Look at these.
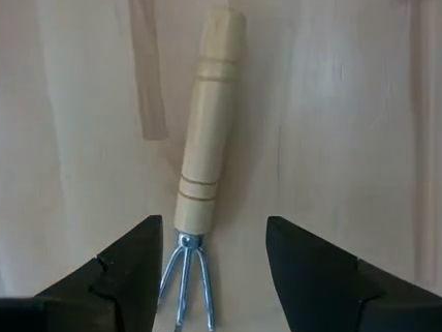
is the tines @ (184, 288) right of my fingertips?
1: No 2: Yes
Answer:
1
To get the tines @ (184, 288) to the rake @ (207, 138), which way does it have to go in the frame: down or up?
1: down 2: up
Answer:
2
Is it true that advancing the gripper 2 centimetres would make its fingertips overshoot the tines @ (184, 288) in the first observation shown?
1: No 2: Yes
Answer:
1
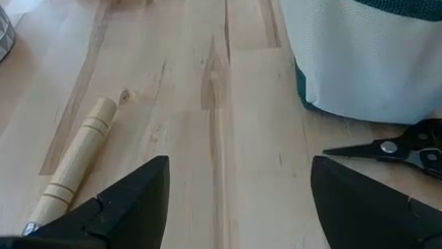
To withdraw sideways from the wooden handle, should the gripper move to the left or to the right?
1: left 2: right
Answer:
2
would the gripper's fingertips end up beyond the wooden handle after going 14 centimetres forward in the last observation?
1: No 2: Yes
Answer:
2
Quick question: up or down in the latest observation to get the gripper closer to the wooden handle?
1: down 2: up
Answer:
1
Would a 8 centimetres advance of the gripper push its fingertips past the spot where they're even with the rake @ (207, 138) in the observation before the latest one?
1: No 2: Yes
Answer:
2
